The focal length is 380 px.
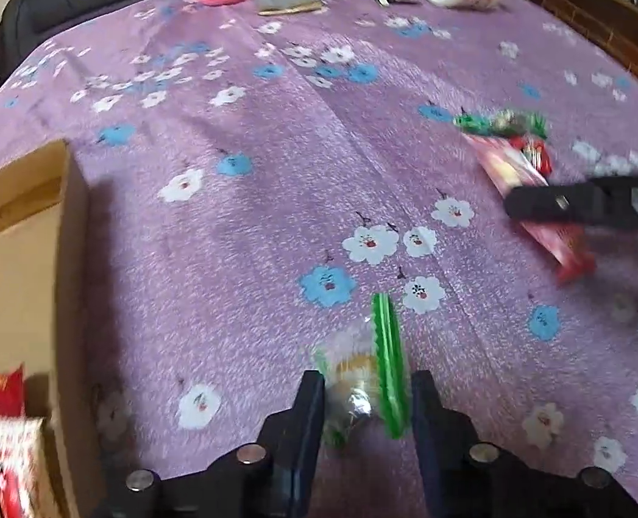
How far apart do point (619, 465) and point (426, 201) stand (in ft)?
0.541

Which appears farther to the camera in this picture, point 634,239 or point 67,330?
point 634,239

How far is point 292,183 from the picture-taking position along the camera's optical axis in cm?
19.9

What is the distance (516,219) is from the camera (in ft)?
0.532

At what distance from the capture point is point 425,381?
106mm

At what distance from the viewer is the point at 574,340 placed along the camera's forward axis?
14.2cm

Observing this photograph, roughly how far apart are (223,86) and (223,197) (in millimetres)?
122

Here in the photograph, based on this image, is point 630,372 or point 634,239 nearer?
point 630,372

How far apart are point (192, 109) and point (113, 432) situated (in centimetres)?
20.9

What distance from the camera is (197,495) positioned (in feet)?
0.222

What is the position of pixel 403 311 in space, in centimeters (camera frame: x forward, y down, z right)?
(15.5, 2.2, 3.6)

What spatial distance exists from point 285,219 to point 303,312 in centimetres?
5.2

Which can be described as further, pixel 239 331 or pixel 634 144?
pixel 634 144

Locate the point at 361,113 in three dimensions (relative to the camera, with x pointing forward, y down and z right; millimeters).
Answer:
(237, -98, 26)

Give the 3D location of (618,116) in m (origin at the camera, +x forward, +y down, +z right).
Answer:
(0.270, -0.155, 0.296)

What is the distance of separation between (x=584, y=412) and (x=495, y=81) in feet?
0.917

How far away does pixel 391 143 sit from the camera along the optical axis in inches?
8.61

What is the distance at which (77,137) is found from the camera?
9.06 inches

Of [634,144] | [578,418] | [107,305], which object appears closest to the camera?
[578,418]

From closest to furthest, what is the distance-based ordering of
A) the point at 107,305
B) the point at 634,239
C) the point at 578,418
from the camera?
the point at 578,418, the point at 107,305, the point at 634,239

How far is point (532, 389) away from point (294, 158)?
0.171 metres

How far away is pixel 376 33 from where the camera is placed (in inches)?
13.02

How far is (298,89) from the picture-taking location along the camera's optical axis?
251 mm
